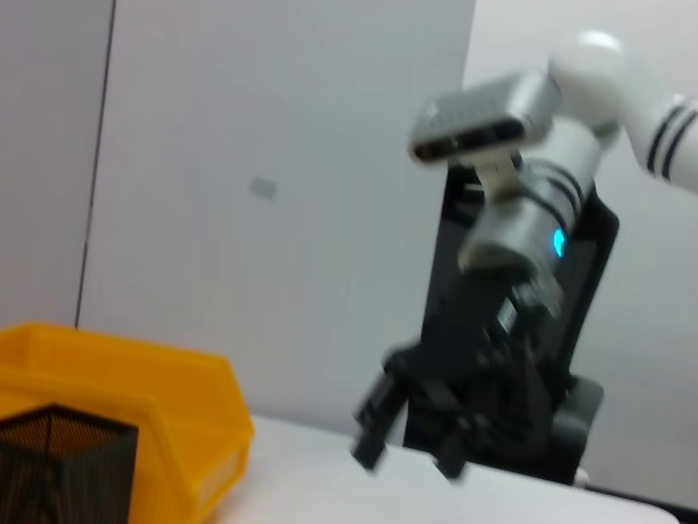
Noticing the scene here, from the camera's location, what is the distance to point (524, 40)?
7.299ft

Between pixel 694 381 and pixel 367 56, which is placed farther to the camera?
pixel 694 381

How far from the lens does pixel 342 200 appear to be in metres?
0.890

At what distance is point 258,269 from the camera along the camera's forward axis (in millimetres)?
908

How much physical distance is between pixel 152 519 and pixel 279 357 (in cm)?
36.7

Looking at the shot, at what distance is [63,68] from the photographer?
2.700 feet

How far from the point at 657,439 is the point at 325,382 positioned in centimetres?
182.1

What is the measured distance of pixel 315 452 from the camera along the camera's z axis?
81.6cm

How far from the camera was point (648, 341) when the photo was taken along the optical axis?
93.82 inches

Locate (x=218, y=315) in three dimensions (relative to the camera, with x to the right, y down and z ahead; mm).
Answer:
(-148, 61, 920)

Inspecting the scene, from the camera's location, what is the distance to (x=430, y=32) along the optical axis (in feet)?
2.841

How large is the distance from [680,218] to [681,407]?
0.559 meters

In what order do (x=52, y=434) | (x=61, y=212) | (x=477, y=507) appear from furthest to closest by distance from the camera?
(x=61, y=212)
(x=477, y=507)
(x=52, y=434)

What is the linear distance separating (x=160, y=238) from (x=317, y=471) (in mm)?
326

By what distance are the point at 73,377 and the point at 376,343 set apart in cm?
33.9

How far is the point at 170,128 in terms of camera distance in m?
0.903

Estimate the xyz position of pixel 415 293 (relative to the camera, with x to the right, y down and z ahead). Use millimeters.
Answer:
(74, 35, 895)

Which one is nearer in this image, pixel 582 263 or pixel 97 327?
pixel 97 327

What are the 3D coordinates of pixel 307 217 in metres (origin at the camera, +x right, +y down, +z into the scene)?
(-0.046, -0.050, 0.896)

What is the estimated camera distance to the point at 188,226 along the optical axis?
2.993 ft

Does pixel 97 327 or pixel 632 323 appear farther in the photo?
pixel 632 323

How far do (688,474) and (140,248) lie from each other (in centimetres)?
206.2

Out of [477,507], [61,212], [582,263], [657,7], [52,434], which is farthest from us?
[657,7]
